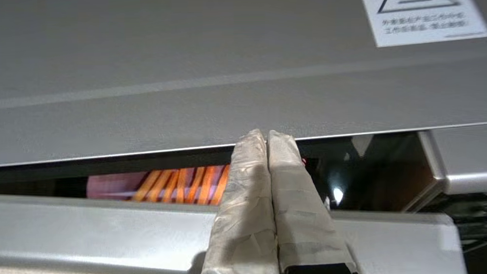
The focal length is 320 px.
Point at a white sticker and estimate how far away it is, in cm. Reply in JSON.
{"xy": [423, 11], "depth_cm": 19.9}
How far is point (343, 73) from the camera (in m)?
0.181
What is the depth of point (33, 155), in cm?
17.6
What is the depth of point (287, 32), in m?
0.202
